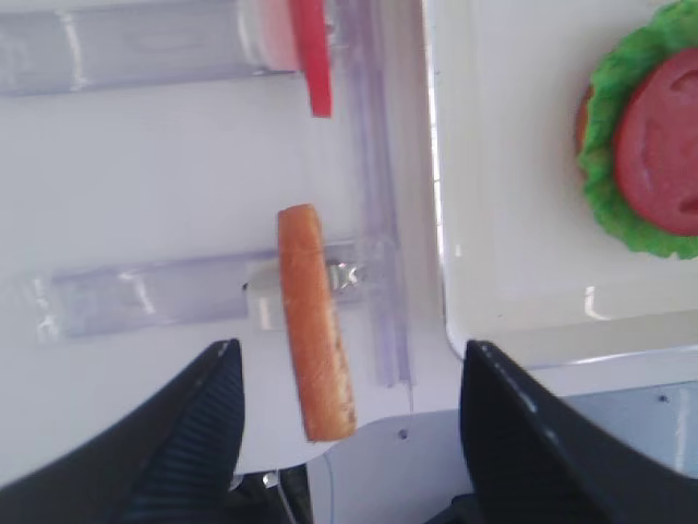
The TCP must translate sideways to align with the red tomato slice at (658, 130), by 13.5 cm right.
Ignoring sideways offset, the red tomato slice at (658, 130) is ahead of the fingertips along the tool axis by 13.2 cm.
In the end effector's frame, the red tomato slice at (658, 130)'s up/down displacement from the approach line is 2.8 cm up.
